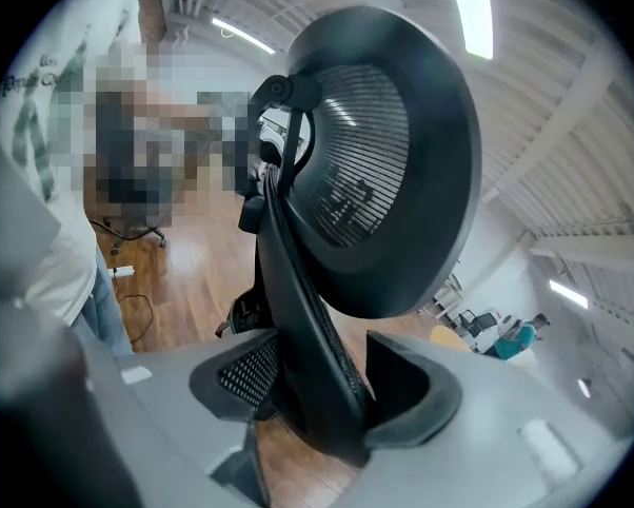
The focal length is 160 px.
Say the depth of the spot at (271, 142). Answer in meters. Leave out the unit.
0.296
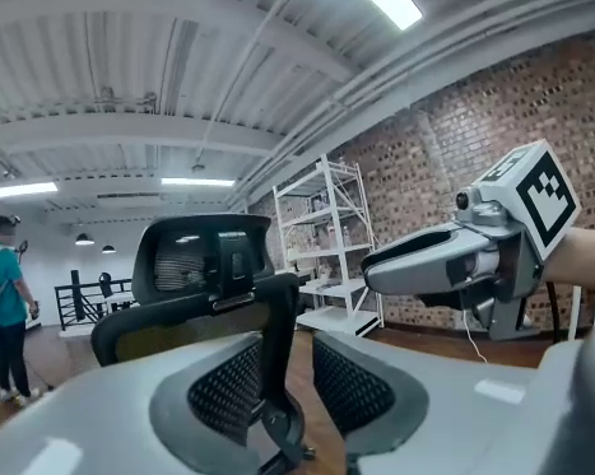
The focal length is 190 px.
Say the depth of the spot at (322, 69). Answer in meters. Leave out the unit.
1.650
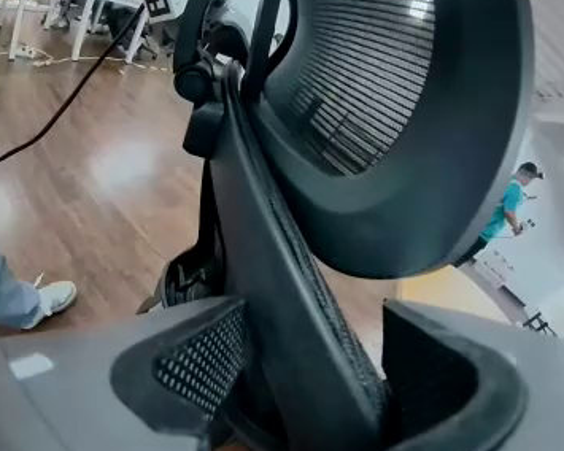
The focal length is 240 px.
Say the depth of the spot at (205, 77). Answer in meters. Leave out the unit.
0.166
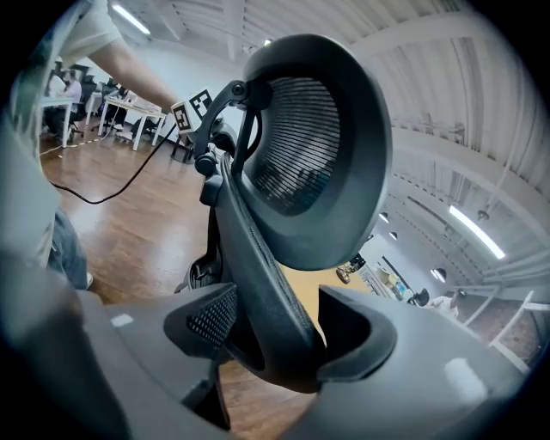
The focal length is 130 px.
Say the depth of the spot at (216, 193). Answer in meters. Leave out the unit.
0.163
